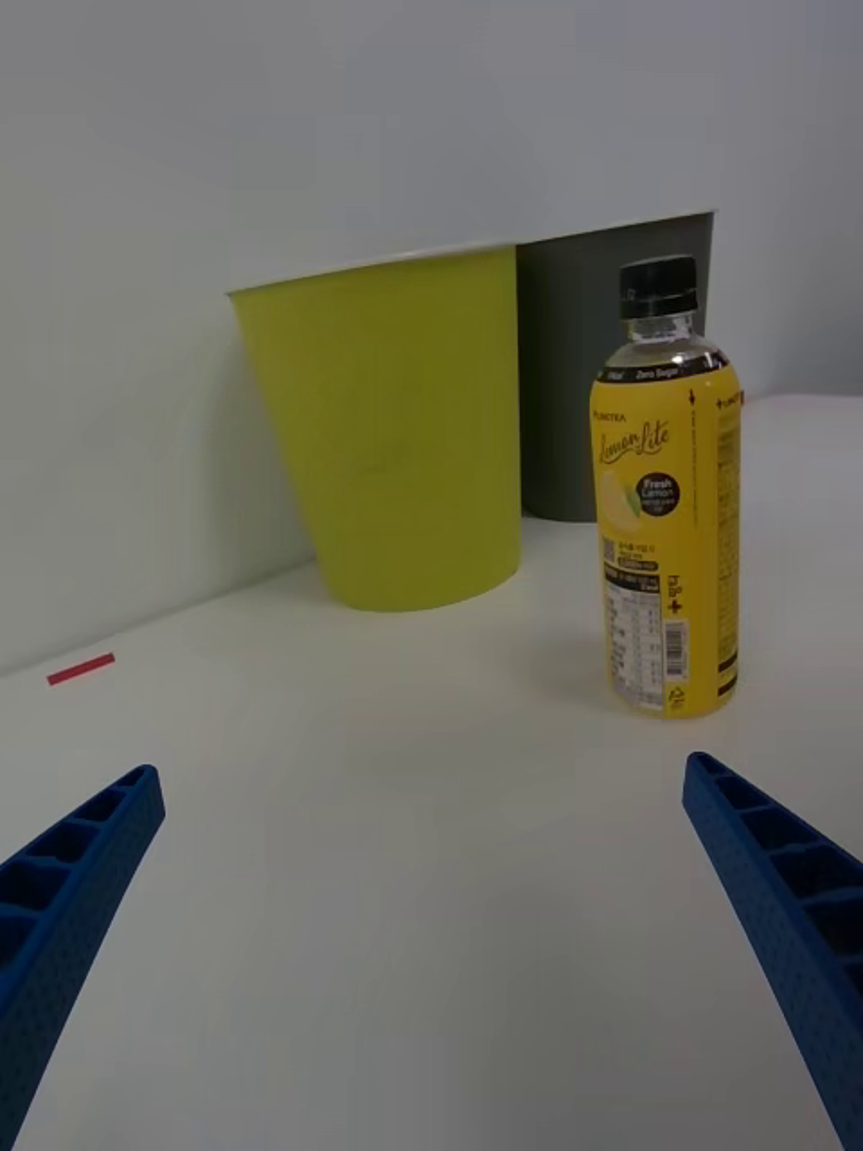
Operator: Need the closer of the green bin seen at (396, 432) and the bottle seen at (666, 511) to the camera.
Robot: Pretty sure it's the bottle.
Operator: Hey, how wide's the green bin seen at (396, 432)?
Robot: Just about 17.1 cm.
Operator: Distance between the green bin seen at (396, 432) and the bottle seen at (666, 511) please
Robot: About 20.2 cm.
